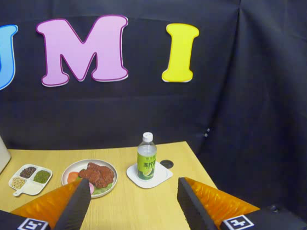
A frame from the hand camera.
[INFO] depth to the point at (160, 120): 912 millimetres.
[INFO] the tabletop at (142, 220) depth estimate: 440 millimetres.
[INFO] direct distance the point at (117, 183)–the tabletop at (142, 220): 206 millimetres.
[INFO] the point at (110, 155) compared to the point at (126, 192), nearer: The point at (126, 192).
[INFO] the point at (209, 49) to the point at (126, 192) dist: 802 millimetres.
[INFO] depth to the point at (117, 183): 605 millimetres.
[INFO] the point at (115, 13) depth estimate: 598 millimetres.
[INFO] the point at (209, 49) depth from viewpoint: 805 millimetres.
